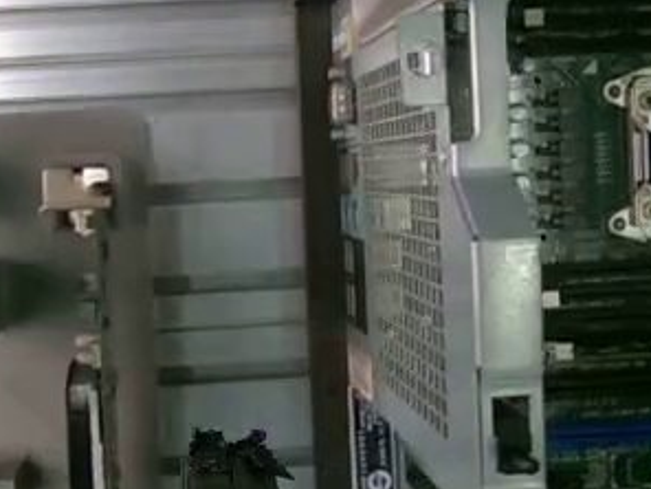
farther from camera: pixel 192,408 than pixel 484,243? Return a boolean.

true

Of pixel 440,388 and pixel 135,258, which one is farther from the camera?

Pixel 135,258 is further.

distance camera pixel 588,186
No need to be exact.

Estimated at 15 inches.

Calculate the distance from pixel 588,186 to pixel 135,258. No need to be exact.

~8 inches

